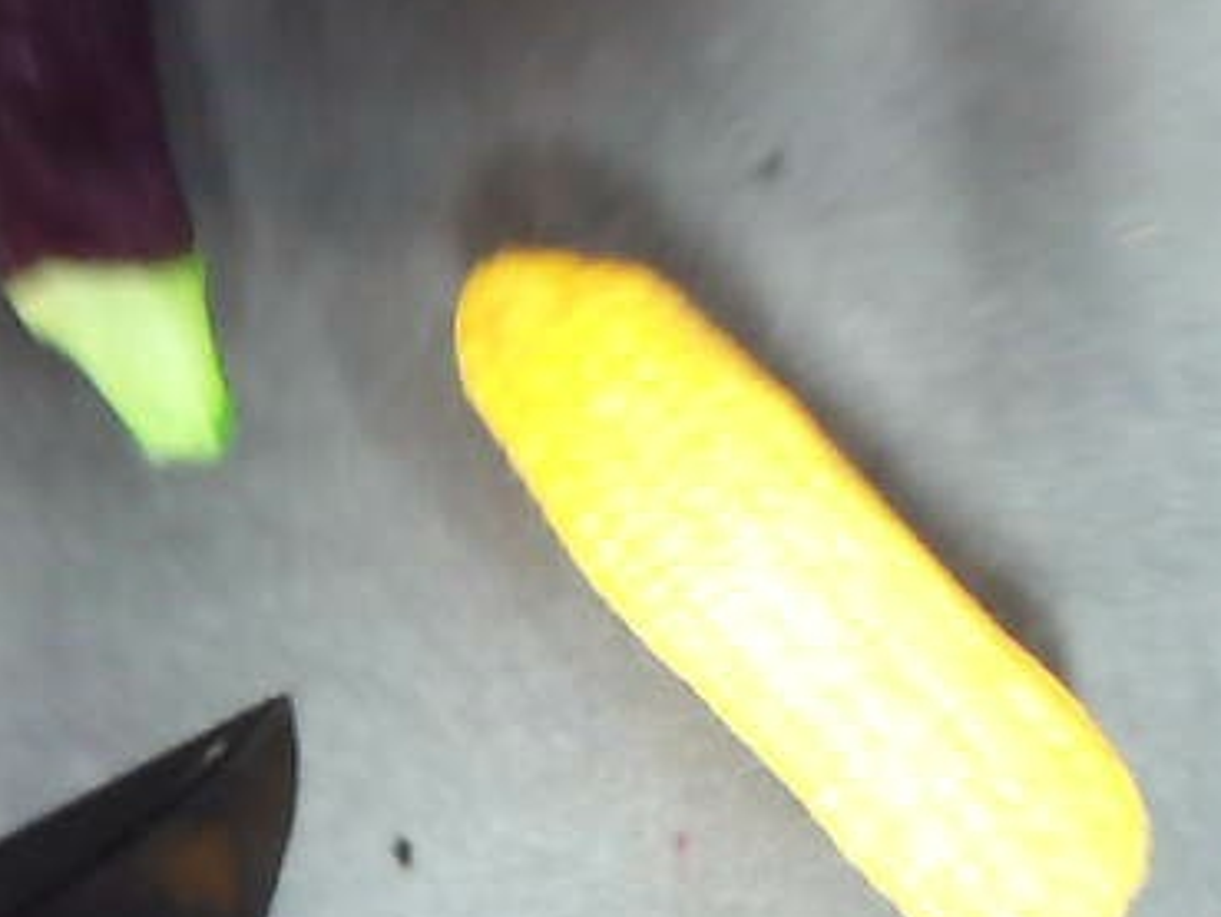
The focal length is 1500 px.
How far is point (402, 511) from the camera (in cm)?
23.4
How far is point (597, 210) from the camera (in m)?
0.242
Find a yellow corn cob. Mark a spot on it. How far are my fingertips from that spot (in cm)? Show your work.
Where the fingertips would meet: pixel (808, 740), depth ≈ 13.3 cm
Yellow corn cob: pixel (957, 772), depth ≈ 20.9 cm
Forward = object depth − fingertip depth = 20.9 − 13.3 = 7.6 cm
Right of the fingertips ≈ 2.1 cm
Down from the fingertips ≈ 2.0 cm
Total distance = √(forward² + right² + down²) = √(7.6² + 2.1² + 2.0²) = 8.1 cm
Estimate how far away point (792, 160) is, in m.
0.250
